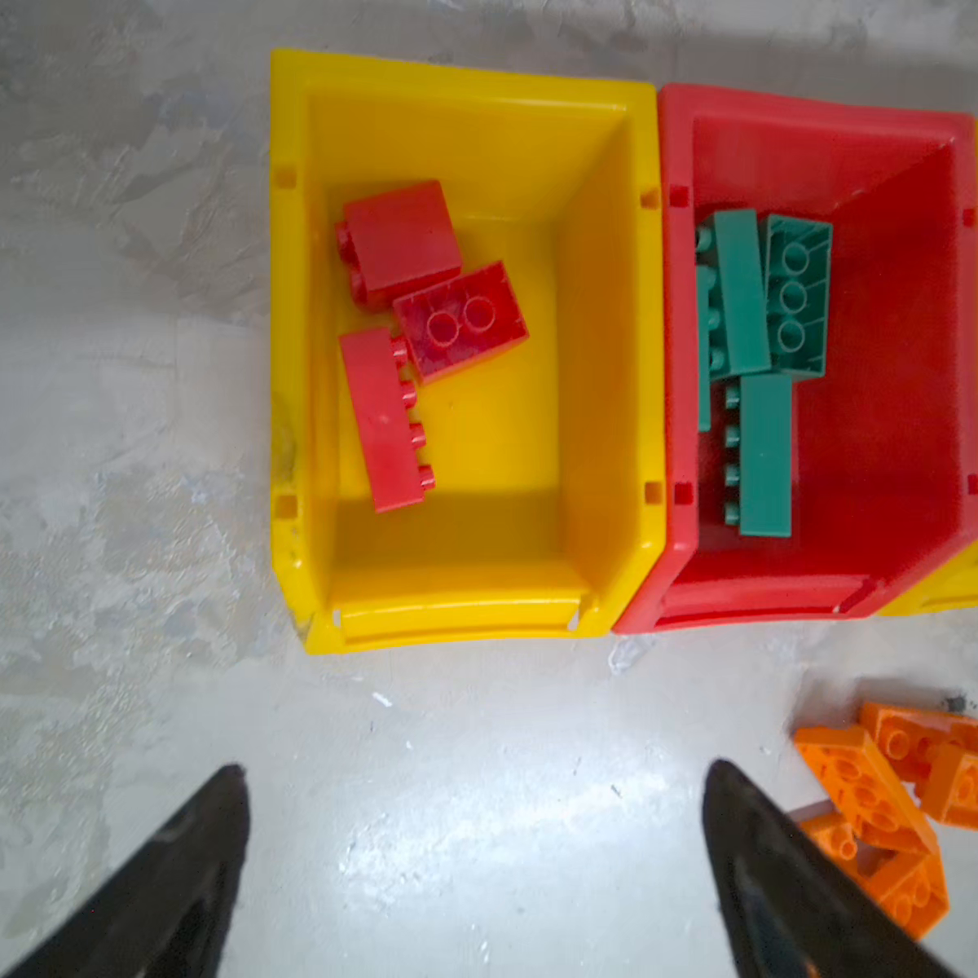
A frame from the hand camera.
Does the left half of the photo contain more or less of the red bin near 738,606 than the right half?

less

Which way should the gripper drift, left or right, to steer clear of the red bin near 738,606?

left

